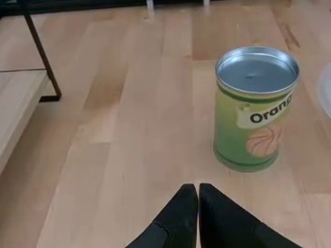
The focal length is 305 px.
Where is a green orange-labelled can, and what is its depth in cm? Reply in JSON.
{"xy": [257, 110], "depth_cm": 24.5}
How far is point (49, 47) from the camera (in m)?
0.513
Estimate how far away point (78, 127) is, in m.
0.367
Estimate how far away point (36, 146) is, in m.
0.351
